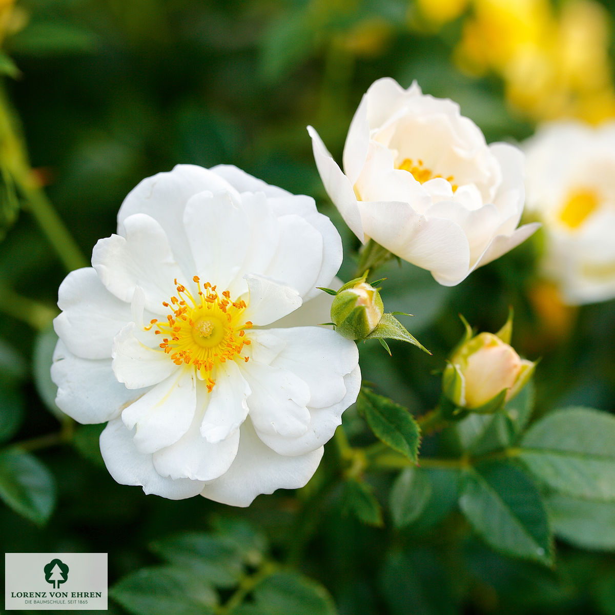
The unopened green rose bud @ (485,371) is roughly 13 mm across.
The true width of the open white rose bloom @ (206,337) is 52 mm.
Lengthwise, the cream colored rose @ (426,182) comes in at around 39 mm.
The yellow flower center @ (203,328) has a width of 17 mm.
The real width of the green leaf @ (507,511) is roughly 13 mm.
